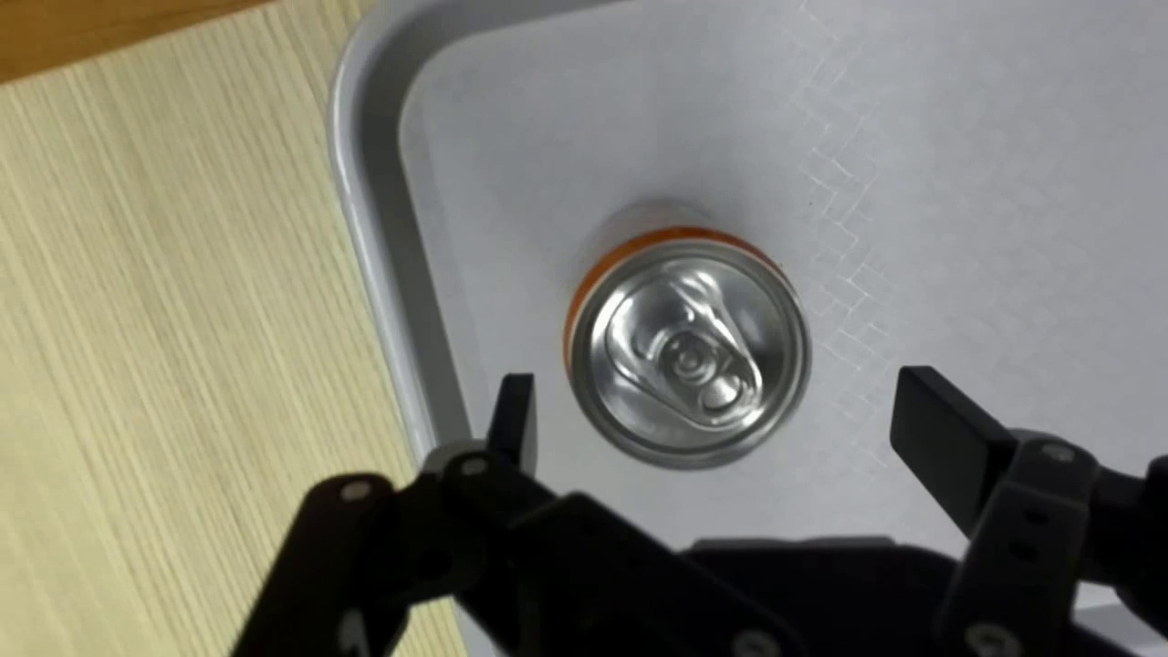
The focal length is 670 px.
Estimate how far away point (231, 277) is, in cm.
25.6
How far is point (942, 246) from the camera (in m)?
0.243
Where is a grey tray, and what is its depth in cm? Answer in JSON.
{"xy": [918, 142], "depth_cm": 23.4}
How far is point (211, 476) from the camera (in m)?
0.276
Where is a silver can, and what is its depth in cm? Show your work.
Position in the image: (687, 336)
Opposite edges: (578, 402), (794, 293)
Span in the image = √((794 − 578)² + (402 − 293)²) = 242 px
Physical span ≈ 5.4 cm
Distance = focal length × physical span / span in the image = 670 × 5.4 / 242 = 15.0 cm
